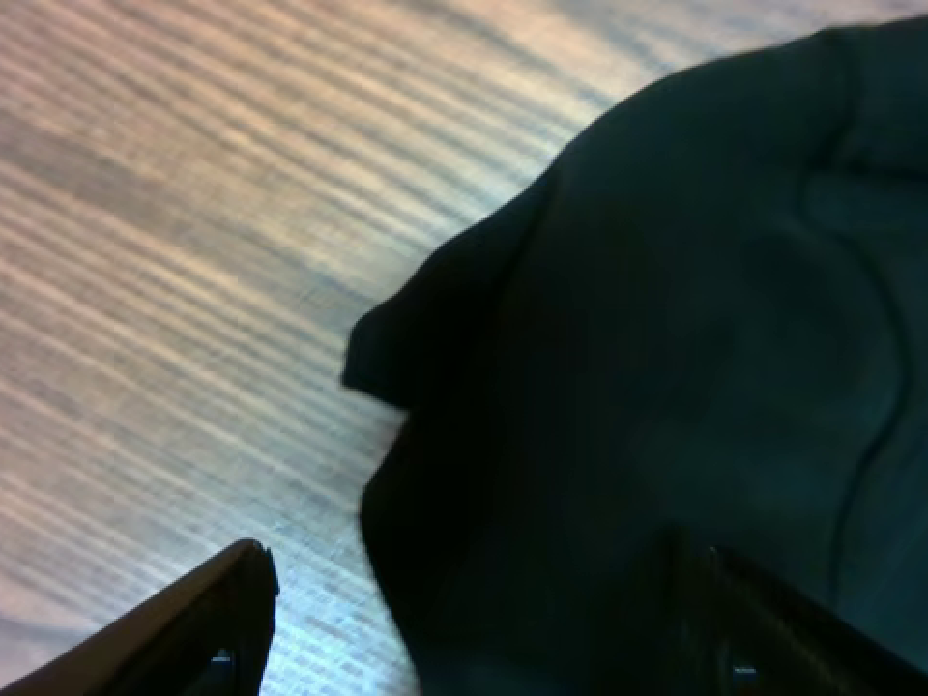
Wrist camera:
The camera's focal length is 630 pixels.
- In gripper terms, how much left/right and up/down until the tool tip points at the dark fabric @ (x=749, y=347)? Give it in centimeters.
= 6 right, then 2 up
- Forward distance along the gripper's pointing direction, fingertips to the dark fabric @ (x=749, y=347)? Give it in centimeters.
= 5
